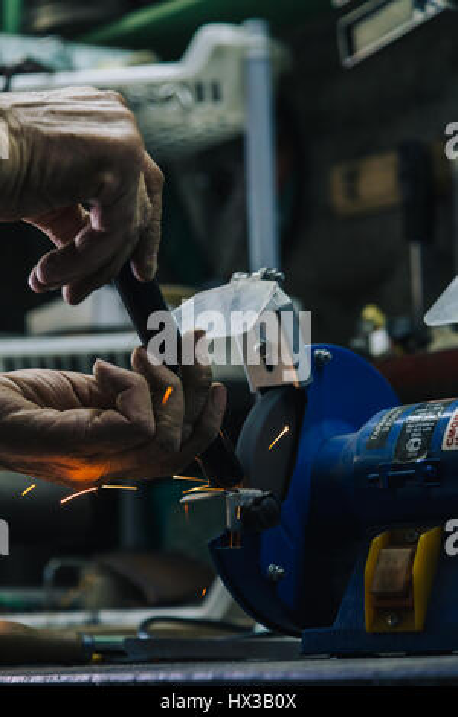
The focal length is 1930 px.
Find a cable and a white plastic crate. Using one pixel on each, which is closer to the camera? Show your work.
Cable: pixel (194, 623), depth ≈ 156.2 cm
White plastic crate: pixel (179, 89), depth ≈ 211.9 cm
Depths: 156.2 < 211.9
Answer: cable
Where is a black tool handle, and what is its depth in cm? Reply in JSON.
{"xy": [139, 315], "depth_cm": 114.2}
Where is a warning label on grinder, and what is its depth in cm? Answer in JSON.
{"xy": [419, 430], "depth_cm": 121.9}
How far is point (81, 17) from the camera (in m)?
2.378
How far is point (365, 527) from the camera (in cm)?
127.2
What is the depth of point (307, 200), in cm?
250.1
